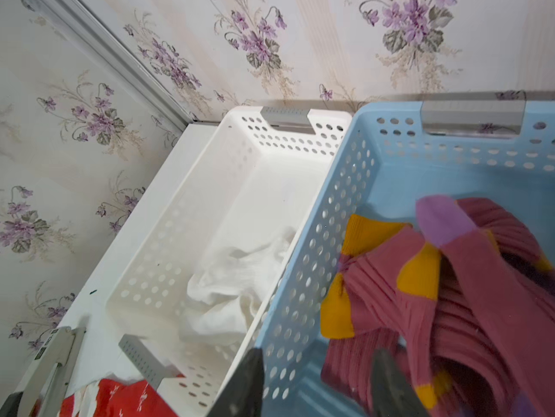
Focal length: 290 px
Looking at this photo, what's the depth of the maroon socks @ 485,301, in centimeters? Answer: Approximately 16.7 cm
The point at 488,74 — depth, in centimeters? Answer: Approximately 26.5 cm
I want to know how far the point at 385,176 is from the camera. Answer in centimeters. Answer: Approximately 33.1 cm
what's the real distance the maroon socks @ 485,301 to the blue basket @ 396,158
Answer in centimeters. Answer: Approximately 18.8 cm
How far back from the lens is the blue basket @ 396,158, in centimeters? Answer: Approximately 32.0 cm
